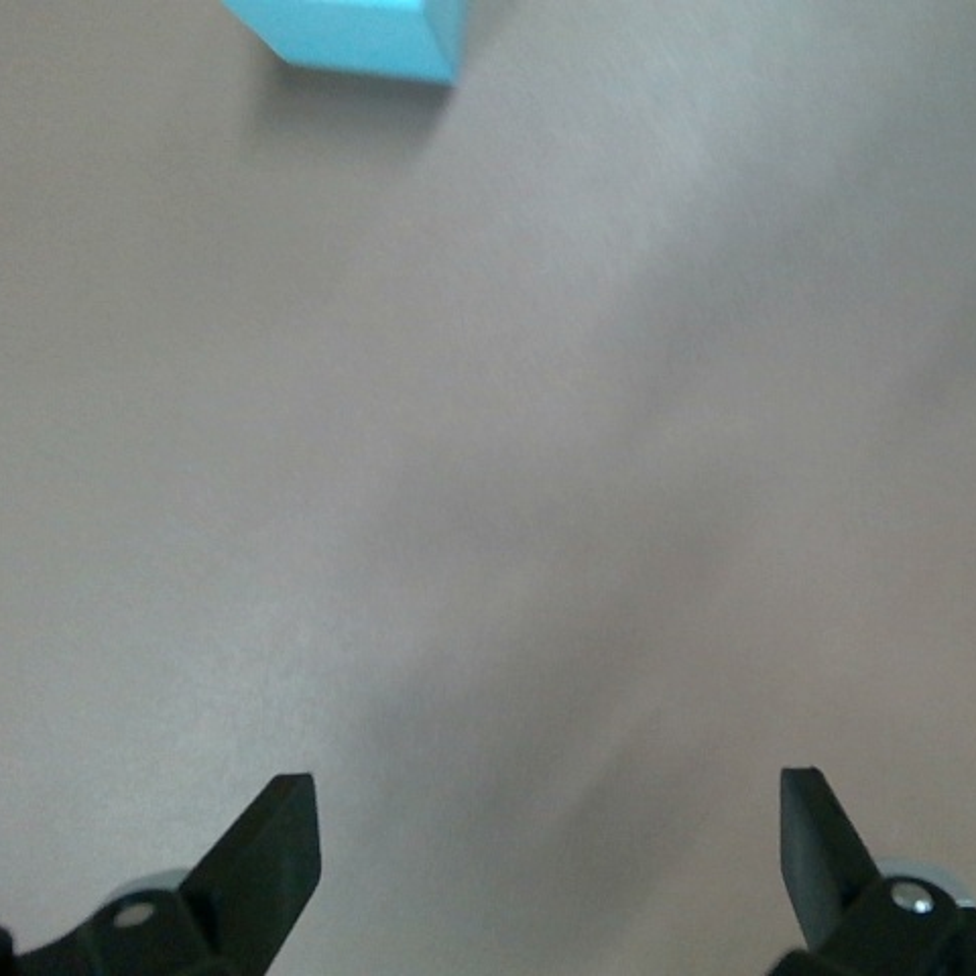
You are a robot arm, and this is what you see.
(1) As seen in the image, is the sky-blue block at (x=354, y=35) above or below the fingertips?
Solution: above
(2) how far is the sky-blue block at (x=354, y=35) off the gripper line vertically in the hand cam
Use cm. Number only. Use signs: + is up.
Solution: +18.4
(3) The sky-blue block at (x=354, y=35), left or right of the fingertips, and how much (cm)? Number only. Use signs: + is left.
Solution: +6.1
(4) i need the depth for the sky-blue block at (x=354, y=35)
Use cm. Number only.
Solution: 22.8
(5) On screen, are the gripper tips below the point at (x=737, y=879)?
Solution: no
